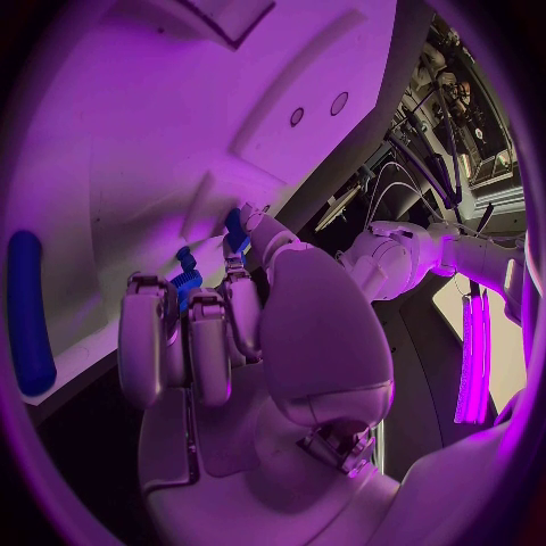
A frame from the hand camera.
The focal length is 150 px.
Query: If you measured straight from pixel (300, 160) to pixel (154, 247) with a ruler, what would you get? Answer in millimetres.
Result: 142
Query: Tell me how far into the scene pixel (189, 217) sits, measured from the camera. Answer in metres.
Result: 0.096
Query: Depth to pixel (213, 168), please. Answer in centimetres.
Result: 8.2
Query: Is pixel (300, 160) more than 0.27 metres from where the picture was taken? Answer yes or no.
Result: no
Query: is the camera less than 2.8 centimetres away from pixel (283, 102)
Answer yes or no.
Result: no
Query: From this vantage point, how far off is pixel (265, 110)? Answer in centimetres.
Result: 6.6
